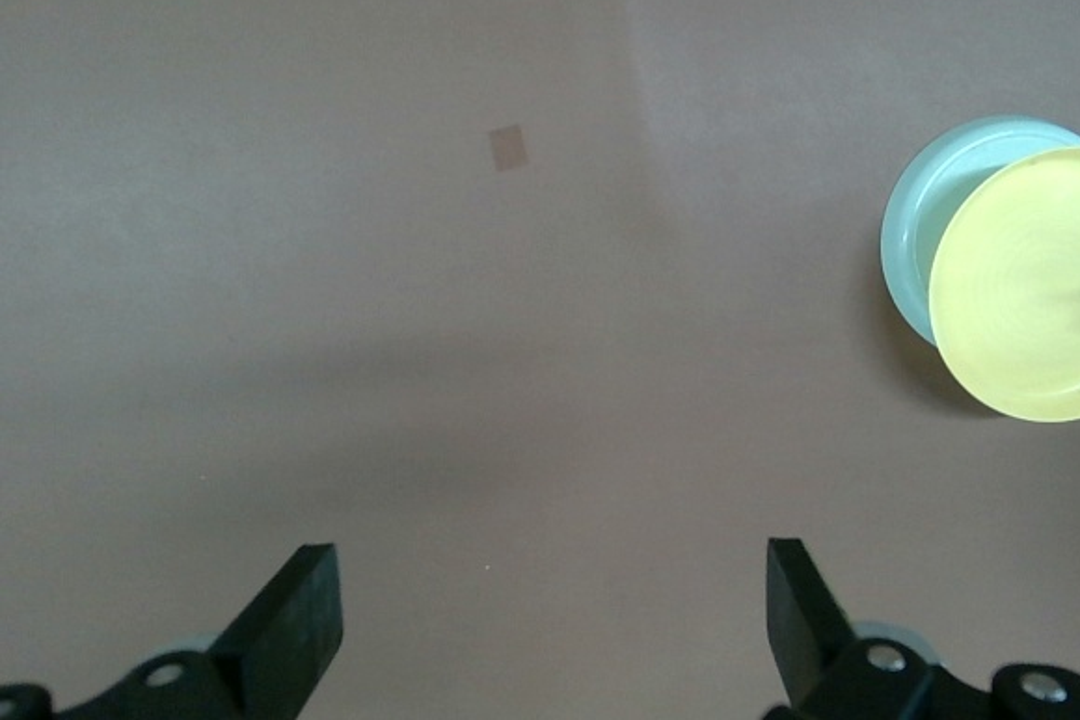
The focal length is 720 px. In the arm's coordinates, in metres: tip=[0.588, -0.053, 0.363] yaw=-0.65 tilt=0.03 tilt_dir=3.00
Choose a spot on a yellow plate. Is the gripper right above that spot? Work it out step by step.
Yellow plate: pixel (1056, 265)
Going straight down, the gripper lands at: (599, 316)
Offset right in the image ≈ 0.300 m
Offset up in the image ≈ 0.036 m
Image right, in the arm's axes = (cos(yaw), sin(yaw)) = (cos(-0.65), sin(-0.65)) = (0.796, -0.605)
Image up, in the arm's axes = (-sin(yaw), cos(yaw)) = (0.605, 0.796)
Move = offset right × image right + offset up × image up = 0.300 × (0.796, -0.605) + 0.036 × (0.605, 0.796) = (0.261, -0.153) m
Target = tip + move = (0.588, -0.053) + (0.261, -0.153) = (0.849, -0.206) m
Length of the move = √(0.261² + (-0.153)²) = 0.303 m
Lined up (within 0.02 m)? 0.303 ≥ 0.02, so no
